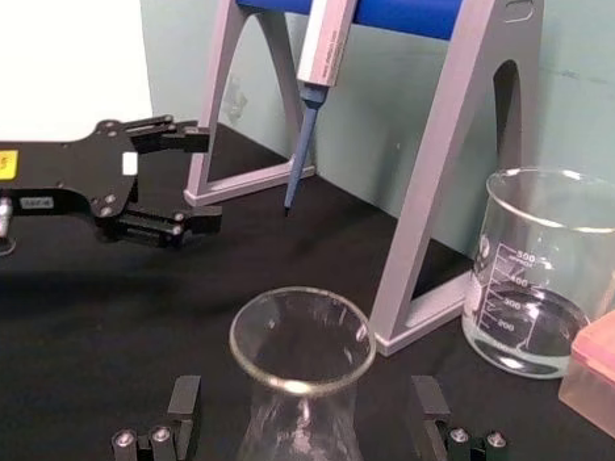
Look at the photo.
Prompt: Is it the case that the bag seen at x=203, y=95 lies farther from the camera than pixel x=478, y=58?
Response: Bag not found

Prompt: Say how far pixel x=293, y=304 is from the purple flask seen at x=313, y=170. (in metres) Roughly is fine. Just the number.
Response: Not visible

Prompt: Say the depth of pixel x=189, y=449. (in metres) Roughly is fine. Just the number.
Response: 0.12

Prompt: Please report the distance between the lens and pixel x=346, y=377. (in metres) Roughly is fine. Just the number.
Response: 0.15

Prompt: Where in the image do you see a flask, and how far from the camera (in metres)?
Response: x=300, y=365, 0.19m

